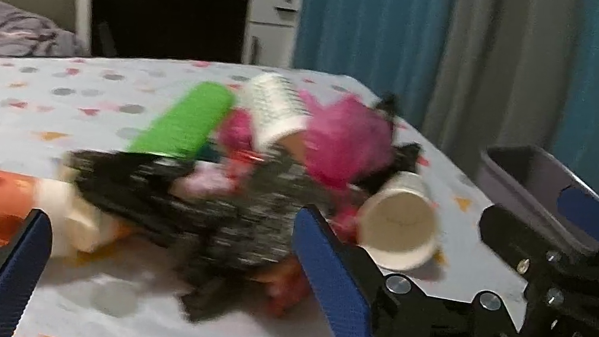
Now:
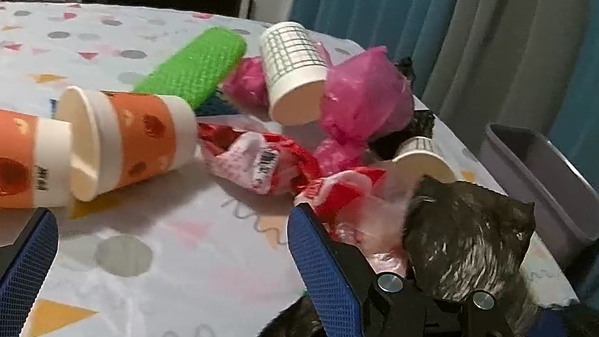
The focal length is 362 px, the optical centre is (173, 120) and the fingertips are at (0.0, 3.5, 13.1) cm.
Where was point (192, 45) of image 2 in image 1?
[186, 98]
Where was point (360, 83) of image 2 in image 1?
[336, 131]
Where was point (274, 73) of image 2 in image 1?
[259, 124]
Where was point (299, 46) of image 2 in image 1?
[282, 97]
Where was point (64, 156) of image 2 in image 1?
[65, 212]
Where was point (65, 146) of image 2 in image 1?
[66, 204]
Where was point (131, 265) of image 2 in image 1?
[124, 307]
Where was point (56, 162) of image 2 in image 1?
[57, 218]
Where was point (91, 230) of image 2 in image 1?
[89, 276]
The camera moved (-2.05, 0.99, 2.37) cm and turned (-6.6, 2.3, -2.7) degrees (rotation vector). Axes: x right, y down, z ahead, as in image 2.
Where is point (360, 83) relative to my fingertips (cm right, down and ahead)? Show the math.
In image 1: (336, 131)
Lens distortion: too large to triangulate
Estimated depth ~ 23.7 cm
Right of the camera ~ 13.5 cm
Down from the camera ~ -2.6 cm
Offset = (right, down, depth) - fingertips = (13.5, -2.6, 23.7) - (0.0, 3.5, 13.1) = (13.5, -6.1, 10.6) cm
Between the fingers? no
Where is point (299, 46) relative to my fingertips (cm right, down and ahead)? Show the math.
In image 1: (282, 97)
Lens distortion: too large to triangulate
Estimated depth ~ 29.4 cm
Right of the camera ~ 10.8 cm
Down from the camera ~ -6.4 cm
Offset = (right, down, depth) - fingertips = (10.8, -6.4, 29.4) - (0.0, 3.5, 13.1) = (10.8, -9.9, 16.3) cm
Between the fingers? no
